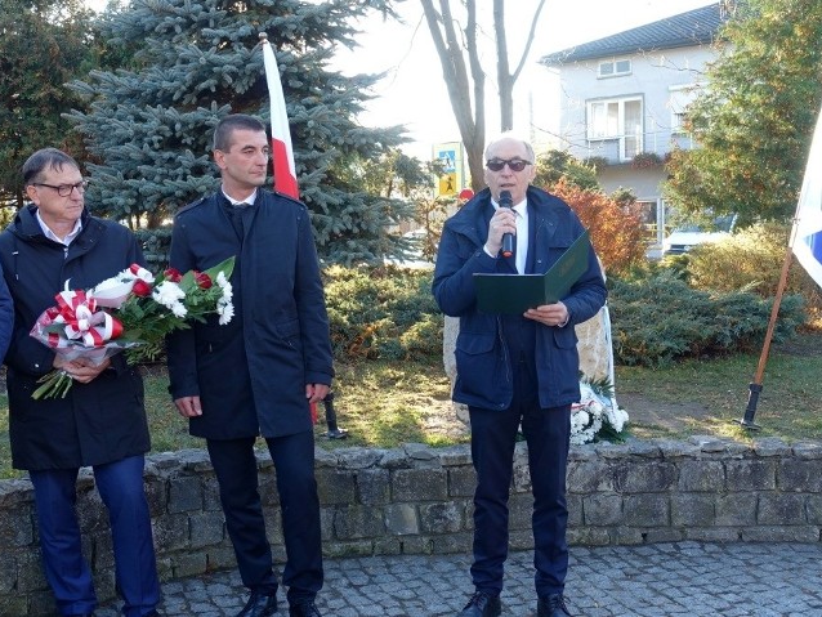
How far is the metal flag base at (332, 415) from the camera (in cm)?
623.8
